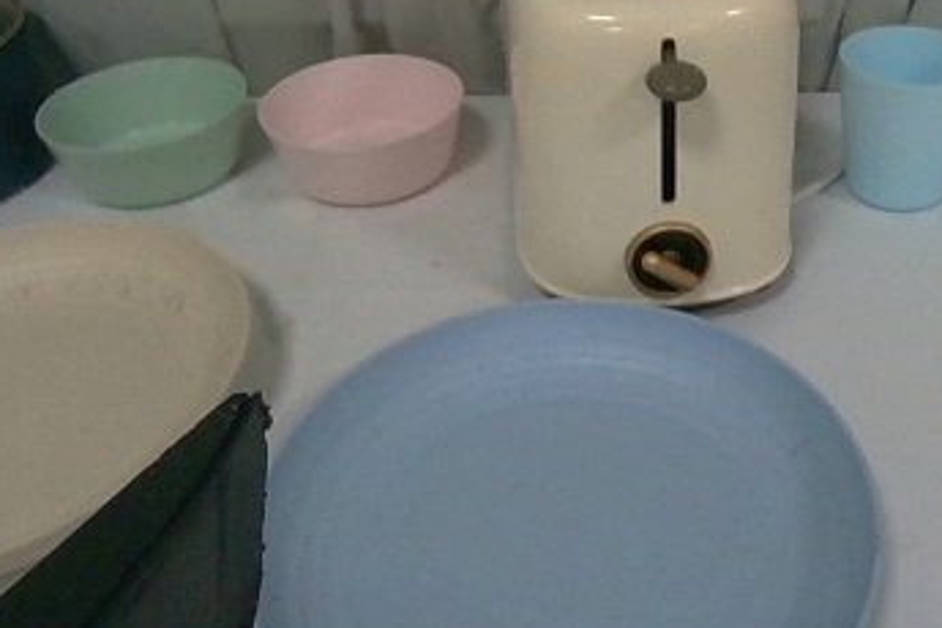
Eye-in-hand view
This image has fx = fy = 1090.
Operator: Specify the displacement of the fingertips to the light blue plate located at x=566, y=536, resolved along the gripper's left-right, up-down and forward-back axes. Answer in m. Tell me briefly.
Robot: It's 0.01 metres left, 0.26 metres down and 0.20 metres forward.
